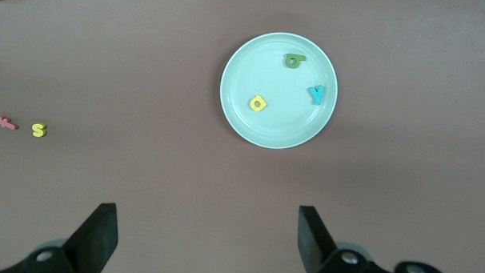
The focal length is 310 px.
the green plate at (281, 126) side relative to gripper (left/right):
Right
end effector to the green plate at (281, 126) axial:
38.7 cm
